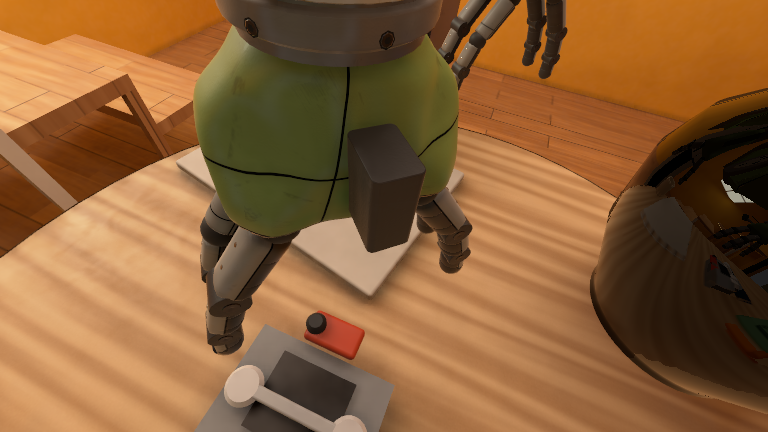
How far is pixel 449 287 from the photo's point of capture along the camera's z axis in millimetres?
389

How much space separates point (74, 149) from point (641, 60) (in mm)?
3305

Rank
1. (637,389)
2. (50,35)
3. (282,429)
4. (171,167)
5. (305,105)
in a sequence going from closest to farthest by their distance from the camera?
(305,105) → (282,429) → (637,389) → (171,167) → (50,35)

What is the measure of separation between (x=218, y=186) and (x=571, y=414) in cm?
38.4

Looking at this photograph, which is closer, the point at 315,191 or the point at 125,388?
the point at 315,191

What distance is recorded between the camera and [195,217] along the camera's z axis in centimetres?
42.3

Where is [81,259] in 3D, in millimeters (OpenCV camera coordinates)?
(-361, 52, 372)

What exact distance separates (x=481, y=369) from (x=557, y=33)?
401 mm

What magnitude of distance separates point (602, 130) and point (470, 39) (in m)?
2.163

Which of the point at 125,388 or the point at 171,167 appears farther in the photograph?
the point at 171,167

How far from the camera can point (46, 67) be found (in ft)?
3.200

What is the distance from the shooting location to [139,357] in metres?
0.313

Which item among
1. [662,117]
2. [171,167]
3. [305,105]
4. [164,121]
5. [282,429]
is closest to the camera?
[305,105]

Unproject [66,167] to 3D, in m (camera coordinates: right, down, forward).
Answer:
(-1.486, -0.227, 1.459)

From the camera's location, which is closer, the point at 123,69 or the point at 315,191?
the point at 315,191

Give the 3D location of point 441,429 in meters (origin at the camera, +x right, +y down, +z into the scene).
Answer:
(0.055, 0.203, 0.296)

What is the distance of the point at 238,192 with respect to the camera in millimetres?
94

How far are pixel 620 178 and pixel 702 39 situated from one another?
1017 mm

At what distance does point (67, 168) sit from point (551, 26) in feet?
6.554

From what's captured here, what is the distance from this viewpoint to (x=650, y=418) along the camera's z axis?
31.6 cm

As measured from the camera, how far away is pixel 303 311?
0.355 m

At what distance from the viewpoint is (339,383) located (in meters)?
0.263

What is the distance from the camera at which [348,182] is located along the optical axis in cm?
9.4
